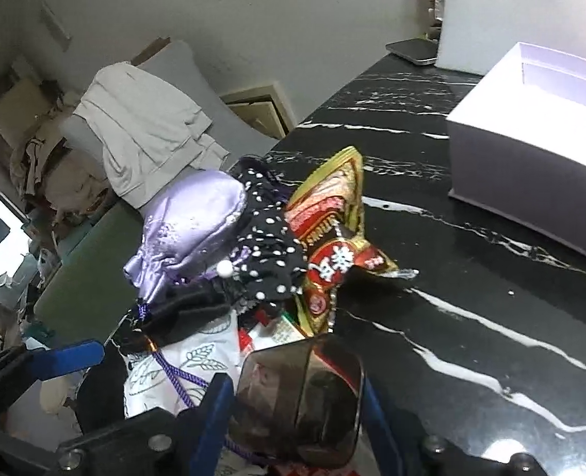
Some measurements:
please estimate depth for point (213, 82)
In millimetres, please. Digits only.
1016
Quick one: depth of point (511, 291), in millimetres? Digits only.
132
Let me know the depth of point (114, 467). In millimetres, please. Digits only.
57
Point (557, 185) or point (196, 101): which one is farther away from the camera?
point (196, 101)
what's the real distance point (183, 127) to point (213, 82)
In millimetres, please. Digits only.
317
